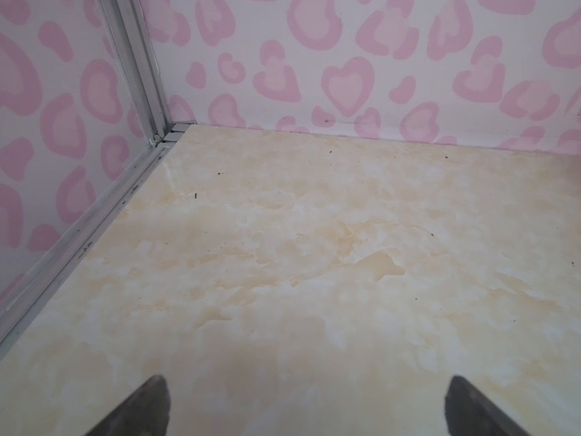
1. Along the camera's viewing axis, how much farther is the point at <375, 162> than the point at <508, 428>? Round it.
12 inches
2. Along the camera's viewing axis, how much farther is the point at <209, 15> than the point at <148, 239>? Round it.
4 inches
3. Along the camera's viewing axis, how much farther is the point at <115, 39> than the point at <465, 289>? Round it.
6 inches
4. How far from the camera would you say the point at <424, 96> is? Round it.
16 inches
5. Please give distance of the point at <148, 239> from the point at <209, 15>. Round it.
11 inches
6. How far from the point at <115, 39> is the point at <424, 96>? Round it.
16 inches
